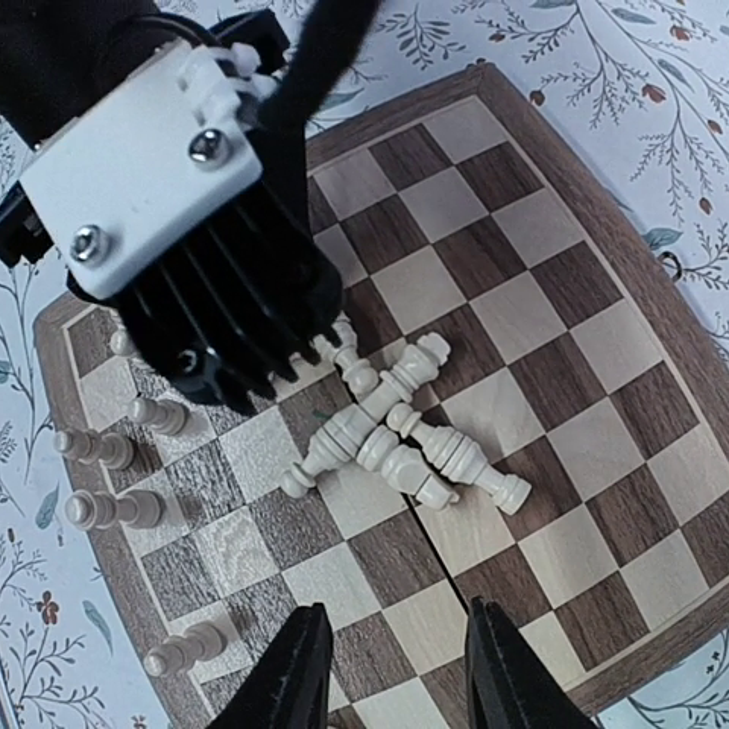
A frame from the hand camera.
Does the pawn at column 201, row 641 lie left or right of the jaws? left
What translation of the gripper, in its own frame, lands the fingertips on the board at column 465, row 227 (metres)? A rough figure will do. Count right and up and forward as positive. [0.03, 0.05, 0.16]
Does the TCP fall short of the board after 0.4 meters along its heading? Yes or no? No.
